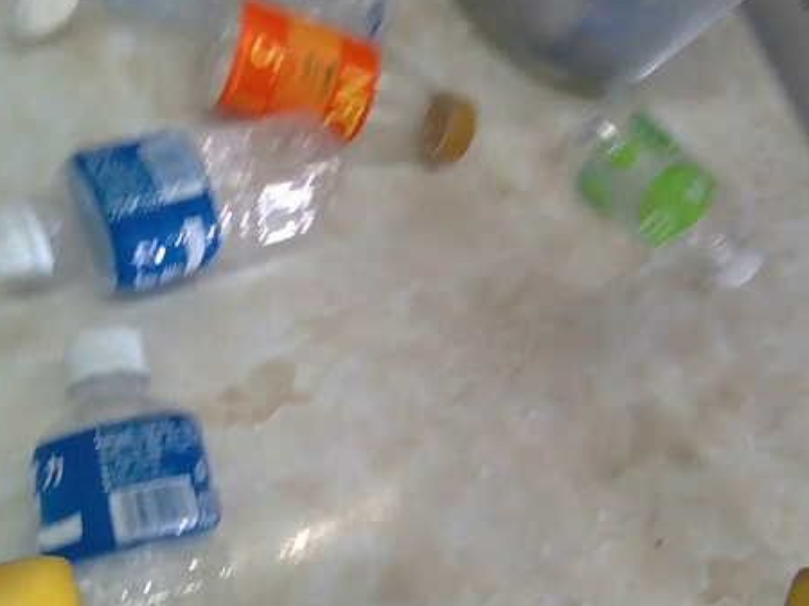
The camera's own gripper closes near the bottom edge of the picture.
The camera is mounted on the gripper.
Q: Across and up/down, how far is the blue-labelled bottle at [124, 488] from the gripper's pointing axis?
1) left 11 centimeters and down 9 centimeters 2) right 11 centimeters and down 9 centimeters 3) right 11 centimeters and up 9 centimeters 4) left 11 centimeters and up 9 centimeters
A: 1
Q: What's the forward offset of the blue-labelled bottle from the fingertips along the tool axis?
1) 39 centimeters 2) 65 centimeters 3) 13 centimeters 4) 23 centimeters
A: 3
